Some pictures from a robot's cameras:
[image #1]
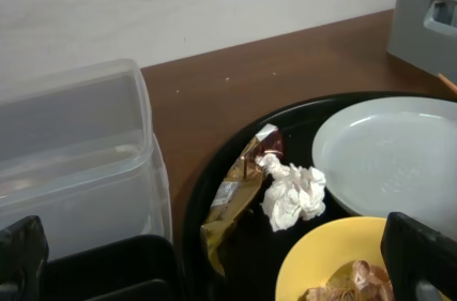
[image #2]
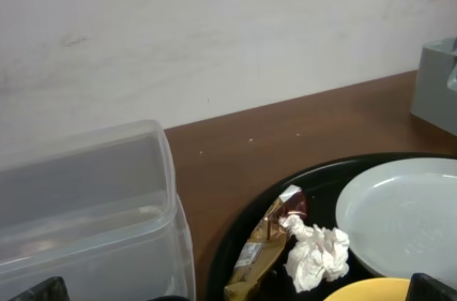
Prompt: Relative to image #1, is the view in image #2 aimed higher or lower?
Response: higher

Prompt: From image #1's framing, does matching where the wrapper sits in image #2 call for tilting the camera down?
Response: no

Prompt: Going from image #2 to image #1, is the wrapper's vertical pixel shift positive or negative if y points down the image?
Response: negative

